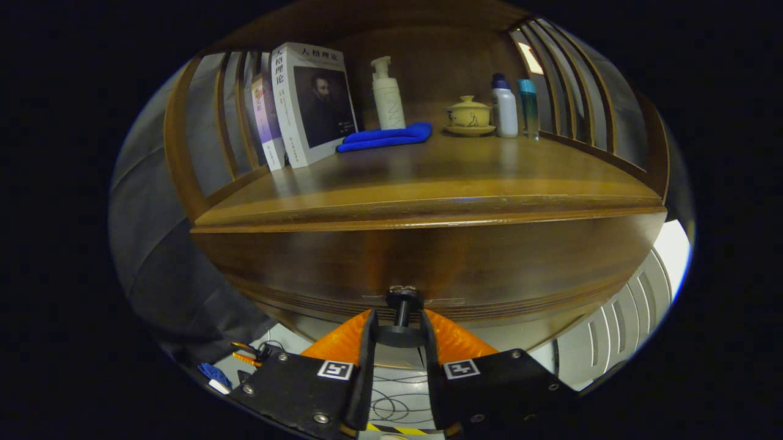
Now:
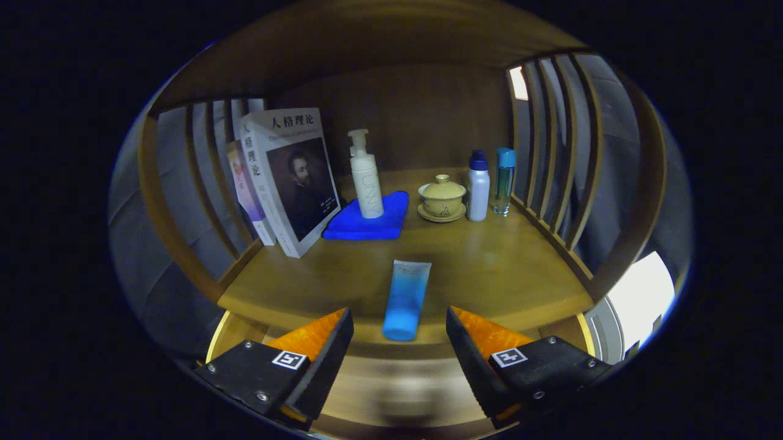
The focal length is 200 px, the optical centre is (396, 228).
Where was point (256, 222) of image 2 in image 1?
[266, 143]
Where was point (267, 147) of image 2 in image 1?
[295, 63]
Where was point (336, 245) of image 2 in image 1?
[351, 156]
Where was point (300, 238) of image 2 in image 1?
[311, 145]
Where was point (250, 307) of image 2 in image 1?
[231, 209]
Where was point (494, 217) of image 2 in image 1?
[526, 139]
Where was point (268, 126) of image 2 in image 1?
[299, 51]
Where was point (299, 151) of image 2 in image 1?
[322, 75]
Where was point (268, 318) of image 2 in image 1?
[246, 210]
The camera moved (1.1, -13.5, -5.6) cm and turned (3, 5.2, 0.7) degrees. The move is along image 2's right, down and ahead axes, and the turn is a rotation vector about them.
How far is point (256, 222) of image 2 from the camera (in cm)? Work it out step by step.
In image 1: (266, 143)
Lens distortion: too large to triangulate
Depth by eye ≈ 29.9 cm
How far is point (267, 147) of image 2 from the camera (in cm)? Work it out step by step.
In image 1: (295, 63)
Lens distortion: too large to triangulate
Depth by eye ≈ 20.5 cm
